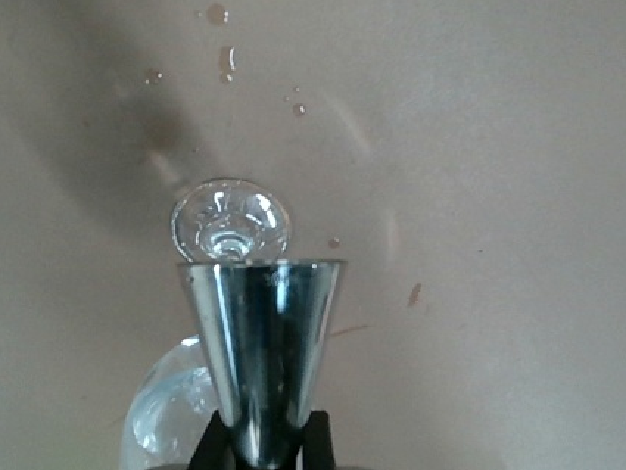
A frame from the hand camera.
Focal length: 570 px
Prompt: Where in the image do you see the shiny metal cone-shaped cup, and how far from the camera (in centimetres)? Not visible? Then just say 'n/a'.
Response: <261, 341>, 12.6 cm

